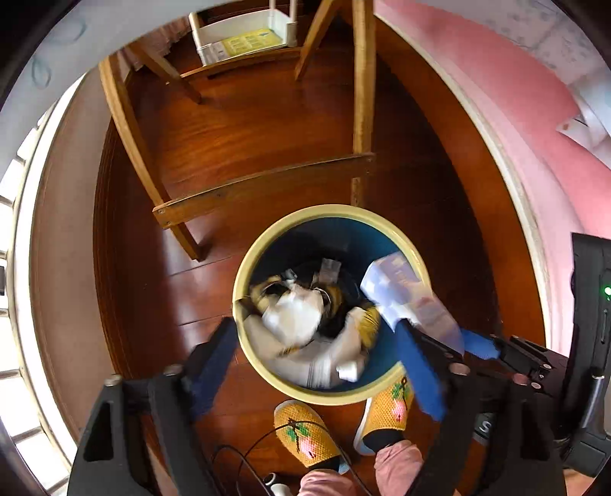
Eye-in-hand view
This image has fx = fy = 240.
**What's the depth to point [225, 434] (cm)?**
46.7 centimetres

**How far is it from point [226, 347] over to point [454, 297] (cm)?**
61.3 centimetres

**How far away does point [278, 125] sit from the point where this was shot (cm)?**
57.9 centimetres

**So how far away from us is point [139, 345] in this picture (cm)?**
47.0 centimetres

